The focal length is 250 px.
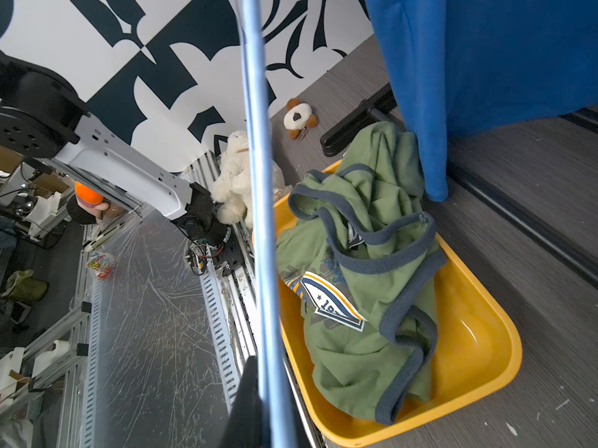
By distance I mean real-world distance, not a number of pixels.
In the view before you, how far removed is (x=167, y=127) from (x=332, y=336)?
65.4cm

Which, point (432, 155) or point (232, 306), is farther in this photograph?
point (232, 306)

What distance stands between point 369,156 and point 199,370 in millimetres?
461

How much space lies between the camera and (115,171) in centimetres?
36.1

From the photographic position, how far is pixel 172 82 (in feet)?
1.968

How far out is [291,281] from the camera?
0.394 metres

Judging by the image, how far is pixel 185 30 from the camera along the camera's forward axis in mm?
547

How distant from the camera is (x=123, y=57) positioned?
0.524 meters

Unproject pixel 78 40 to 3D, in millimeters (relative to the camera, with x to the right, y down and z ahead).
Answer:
(-452, -351, 472)

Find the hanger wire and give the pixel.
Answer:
(258, 194)

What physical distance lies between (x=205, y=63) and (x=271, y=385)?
0.717 meters

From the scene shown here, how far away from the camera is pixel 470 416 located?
0.314 metres

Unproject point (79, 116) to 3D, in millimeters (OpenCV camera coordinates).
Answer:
(-303, -139, 318)

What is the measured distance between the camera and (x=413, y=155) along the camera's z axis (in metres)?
0.395

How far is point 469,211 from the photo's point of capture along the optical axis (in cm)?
41.2

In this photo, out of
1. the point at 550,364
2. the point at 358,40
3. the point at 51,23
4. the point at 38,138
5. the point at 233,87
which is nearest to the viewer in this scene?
the point at 38,138

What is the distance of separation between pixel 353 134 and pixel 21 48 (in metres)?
0.681

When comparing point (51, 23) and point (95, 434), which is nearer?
point (51, 23)
